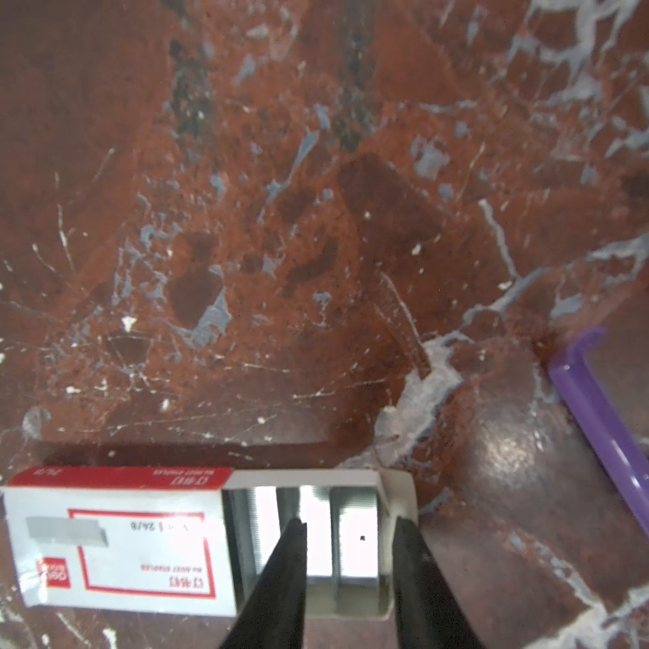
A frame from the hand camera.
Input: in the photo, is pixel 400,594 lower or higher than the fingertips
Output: Pixel 400,594 is lower in the photo.
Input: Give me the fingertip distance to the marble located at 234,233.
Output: The marble located at 234,233 sits 7.9 cm from the gripper's fingertips.
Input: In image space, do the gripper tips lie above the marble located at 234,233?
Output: No.
